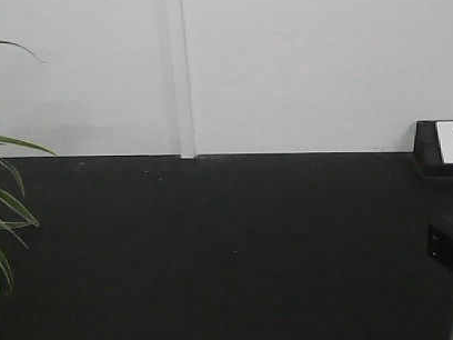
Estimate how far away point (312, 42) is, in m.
0.97
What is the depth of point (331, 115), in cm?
102.4
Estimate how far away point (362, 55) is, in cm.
97.2
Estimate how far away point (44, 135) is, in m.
1.04
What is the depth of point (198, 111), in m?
1.02
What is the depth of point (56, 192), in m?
0.94
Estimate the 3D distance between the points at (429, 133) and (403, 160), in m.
0.07
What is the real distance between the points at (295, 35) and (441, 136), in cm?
32.0
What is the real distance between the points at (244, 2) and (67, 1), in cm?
30.5
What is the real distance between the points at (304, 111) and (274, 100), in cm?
6.0
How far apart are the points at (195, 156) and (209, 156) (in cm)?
2.6
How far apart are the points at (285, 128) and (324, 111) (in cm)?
8.1
